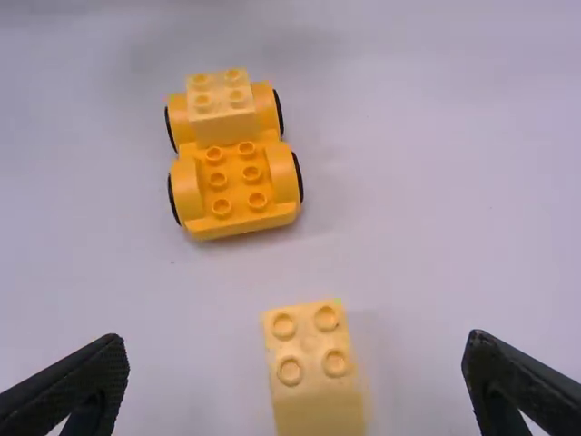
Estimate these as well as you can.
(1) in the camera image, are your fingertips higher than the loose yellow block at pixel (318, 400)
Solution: yes
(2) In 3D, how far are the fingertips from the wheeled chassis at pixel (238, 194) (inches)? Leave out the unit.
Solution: 3.4
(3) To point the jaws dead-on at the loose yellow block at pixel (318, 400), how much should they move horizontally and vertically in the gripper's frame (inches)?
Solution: right 0.3; down 1.1
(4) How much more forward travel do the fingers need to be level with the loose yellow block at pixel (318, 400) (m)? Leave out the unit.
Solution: 0.007
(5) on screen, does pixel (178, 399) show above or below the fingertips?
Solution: below
